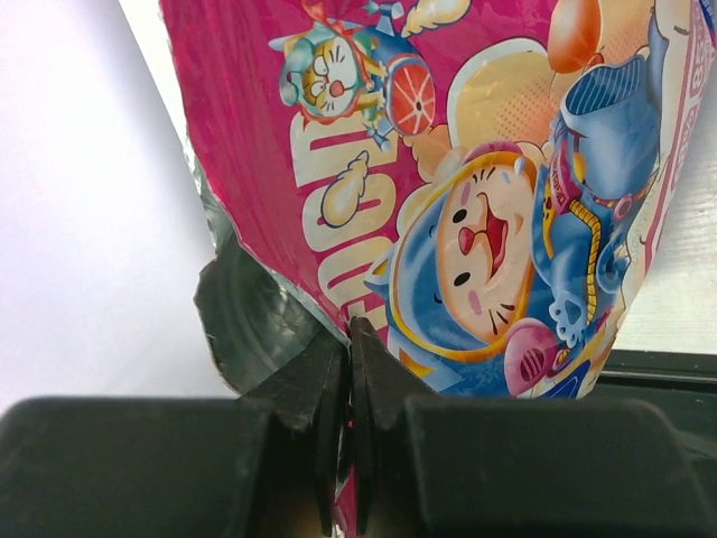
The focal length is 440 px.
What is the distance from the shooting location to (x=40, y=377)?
0.63 metres

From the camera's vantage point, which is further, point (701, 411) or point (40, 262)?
point (40, 262)

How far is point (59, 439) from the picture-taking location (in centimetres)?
3.1

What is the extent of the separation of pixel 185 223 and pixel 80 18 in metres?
0.36

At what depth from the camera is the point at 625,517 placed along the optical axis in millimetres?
29

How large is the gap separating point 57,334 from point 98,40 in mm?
479

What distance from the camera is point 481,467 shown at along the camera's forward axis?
30 mm

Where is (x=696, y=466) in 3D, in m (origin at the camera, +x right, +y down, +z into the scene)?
(0.024, 0.014, 0.031)

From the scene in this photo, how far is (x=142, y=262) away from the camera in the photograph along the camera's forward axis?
734 millimetres

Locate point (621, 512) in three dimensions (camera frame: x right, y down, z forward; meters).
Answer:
(0.017, 0.016, 0.029)

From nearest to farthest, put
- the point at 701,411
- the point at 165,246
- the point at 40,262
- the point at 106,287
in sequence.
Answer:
1. the point at 701,411
2. the point at 40,262
3. the point at 106,287
4. the point at 165,246

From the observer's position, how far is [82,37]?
70.5 cm

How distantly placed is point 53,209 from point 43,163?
7.0 cm

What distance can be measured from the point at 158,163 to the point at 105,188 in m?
0.10

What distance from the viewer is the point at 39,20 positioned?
2.194 feet

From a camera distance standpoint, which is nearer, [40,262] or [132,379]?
[40,262]

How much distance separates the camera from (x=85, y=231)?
26.88 inches
